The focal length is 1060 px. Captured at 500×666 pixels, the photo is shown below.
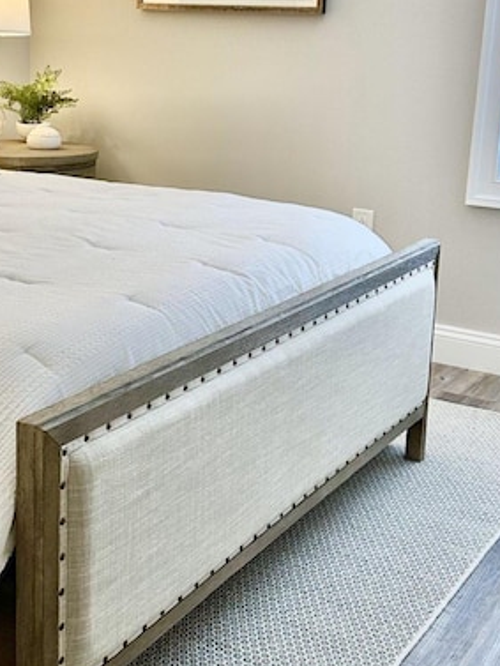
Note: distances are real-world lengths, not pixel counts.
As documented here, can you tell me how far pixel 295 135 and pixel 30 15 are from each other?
1.45m

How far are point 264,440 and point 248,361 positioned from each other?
0.63 feet

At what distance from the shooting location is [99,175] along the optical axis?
15.7 ft

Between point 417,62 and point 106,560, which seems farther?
point 417,62

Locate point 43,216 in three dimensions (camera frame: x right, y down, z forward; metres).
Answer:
(-0.56, -0.31, 2.81)

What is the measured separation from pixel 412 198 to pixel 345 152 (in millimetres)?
322

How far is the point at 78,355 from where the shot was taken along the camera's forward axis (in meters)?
1.88

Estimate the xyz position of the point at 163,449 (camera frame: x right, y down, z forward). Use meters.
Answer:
(-0.16, 0.20, 1.90)

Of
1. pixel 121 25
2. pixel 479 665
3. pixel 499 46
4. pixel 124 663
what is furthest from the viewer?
pixel 121 25

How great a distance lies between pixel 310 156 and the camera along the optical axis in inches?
167

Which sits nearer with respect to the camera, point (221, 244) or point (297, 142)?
point (221, 244)

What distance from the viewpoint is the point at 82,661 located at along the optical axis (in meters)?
1.80

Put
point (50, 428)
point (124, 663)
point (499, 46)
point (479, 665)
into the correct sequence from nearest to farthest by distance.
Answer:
point (50, 428) → point (124, 663) → point (479, 665) → point (499, 46)

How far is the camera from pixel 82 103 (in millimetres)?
4734

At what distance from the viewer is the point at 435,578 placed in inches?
104

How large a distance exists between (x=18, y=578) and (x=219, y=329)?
72 centimetres

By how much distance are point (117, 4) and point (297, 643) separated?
10.2ft

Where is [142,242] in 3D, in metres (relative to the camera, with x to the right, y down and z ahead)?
(-0.26, -0.22, 2.54)

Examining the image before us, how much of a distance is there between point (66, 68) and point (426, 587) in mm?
3068

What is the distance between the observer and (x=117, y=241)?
8.35 feet

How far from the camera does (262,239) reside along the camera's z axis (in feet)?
8.79

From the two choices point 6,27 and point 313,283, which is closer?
point 313,283

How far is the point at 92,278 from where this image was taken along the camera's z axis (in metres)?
2.21
